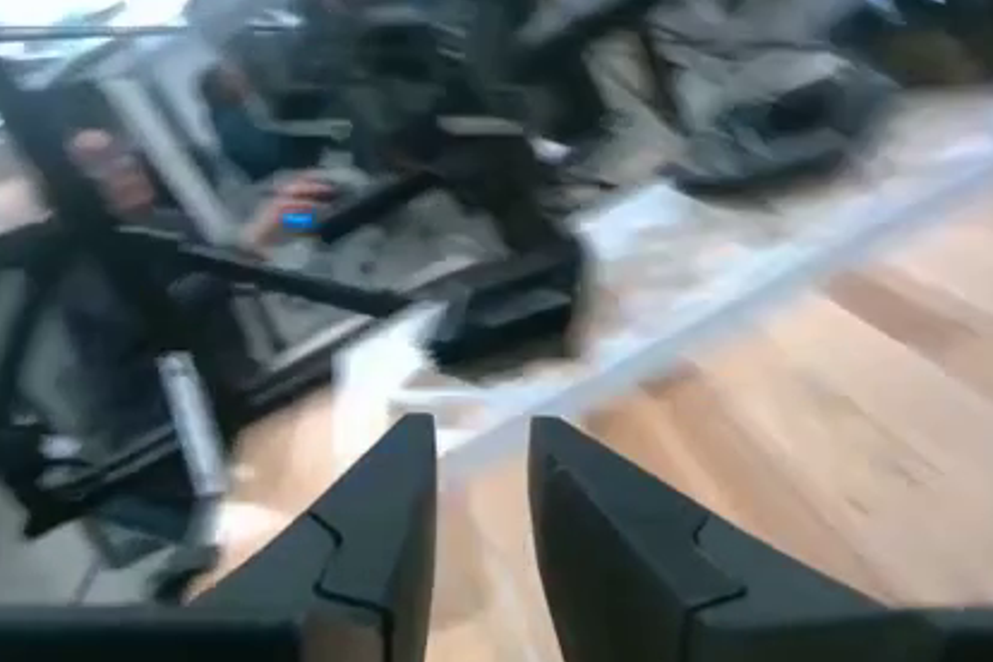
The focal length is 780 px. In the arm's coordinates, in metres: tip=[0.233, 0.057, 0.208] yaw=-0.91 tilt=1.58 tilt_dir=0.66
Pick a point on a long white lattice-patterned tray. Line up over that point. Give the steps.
Long white lattice-patterned tray: pixel (699, 265)
Where the gripper would land: below the picture
Gap right in the picture ≈ 0.068 m
Gap up in the picture ≈ 0.170 m
Picture right, in the arm's axes = (cos(yaw), sin(yaw)) = (cos(-0.91), sin(-0.91)) = (0.614, -0.790)
Picture up, in the arm's axes = (-sin(yaw), cos(yaw)) = (0.790, 0.614)
Move = gap right × picture right + gap up × picture up = 0.068 × (0.614, -0.790) + 0.170 × (0.790, 0.614) = (0.176, 0.051) m
Goal = tip + move = (0.233, 0.057) + (0.176, 0.051) = (0.409, 0.108) m
Distance to move = √(0.176² + 0.051²) = 0.183 m
Lined up before moving (within 0.02 m)? 0.183 ≥ 0.02, so no
